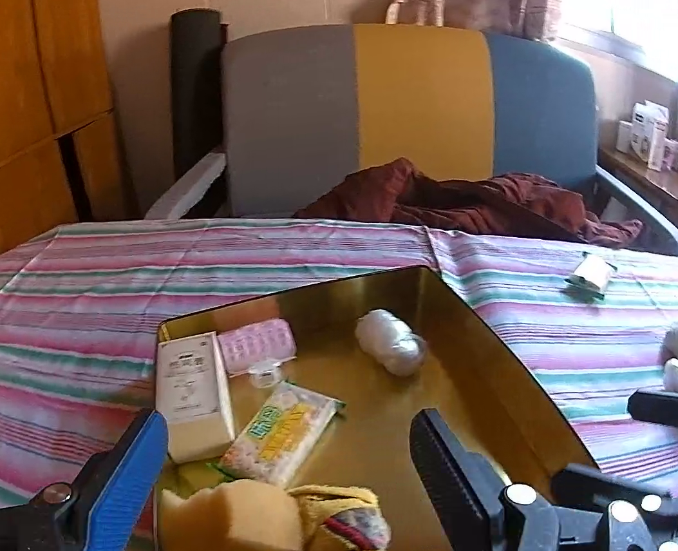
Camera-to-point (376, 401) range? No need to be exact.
32 cm

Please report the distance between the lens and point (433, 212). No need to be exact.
67 cm

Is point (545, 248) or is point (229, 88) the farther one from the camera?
point (229, 88)

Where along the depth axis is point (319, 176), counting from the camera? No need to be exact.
107 cm

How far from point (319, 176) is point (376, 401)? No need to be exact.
84 cm

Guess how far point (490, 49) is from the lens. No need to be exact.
94 cm

